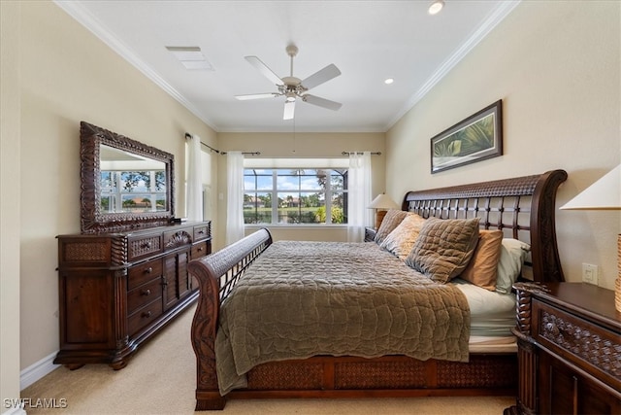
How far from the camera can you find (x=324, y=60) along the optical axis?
8.61ft

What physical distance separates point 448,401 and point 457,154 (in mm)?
2134

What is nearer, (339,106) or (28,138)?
(28,138)

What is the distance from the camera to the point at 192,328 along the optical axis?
1443 mm

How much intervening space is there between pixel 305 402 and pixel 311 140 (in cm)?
426

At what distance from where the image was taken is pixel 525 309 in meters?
1.25

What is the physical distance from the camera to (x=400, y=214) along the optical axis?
124 inches

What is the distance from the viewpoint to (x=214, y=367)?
146cm

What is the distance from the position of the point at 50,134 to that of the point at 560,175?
345 cm

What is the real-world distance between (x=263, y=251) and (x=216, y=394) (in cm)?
136

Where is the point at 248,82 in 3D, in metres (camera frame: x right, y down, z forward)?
(-0.77, -1.56, 3.06)

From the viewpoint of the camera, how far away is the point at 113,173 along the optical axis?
2.33m

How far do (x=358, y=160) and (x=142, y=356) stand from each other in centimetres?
425

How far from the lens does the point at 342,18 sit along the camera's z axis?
80.9 inches

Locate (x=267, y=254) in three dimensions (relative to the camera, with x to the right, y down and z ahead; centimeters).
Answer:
(-43, 46, 244)

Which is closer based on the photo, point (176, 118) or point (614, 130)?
point (614, 130)

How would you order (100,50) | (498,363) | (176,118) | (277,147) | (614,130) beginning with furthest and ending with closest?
(277,147) > (176,118) > (100,50) > (498,363) > (614,130)

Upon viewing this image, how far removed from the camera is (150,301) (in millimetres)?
2275

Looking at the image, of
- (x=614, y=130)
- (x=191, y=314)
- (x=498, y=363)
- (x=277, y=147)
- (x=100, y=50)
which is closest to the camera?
(x=614, y=130)

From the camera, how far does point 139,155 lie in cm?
265

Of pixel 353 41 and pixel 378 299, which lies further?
pixel 353 41

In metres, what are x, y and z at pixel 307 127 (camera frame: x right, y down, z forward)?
(-0.07, -1.56, 4.81)

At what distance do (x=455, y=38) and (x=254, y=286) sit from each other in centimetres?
277
